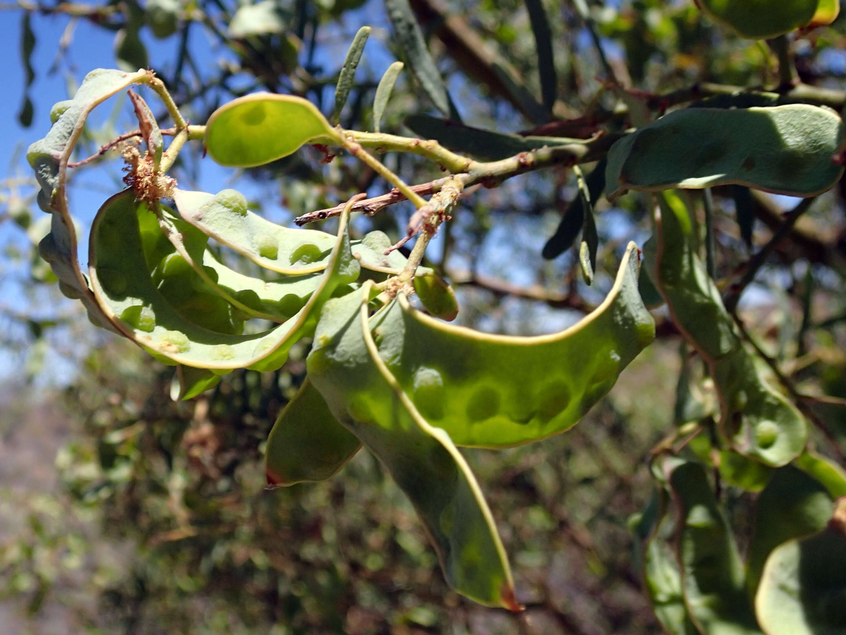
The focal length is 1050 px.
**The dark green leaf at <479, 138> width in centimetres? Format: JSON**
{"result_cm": 0.5}

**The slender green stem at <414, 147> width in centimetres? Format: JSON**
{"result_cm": 0.2}

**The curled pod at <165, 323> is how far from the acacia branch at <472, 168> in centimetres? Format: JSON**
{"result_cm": 5.0}

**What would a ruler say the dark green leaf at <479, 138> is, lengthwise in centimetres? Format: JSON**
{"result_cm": 3.3}

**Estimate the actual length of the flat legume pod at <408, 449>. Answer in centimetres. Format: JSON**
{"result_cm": 4.4}

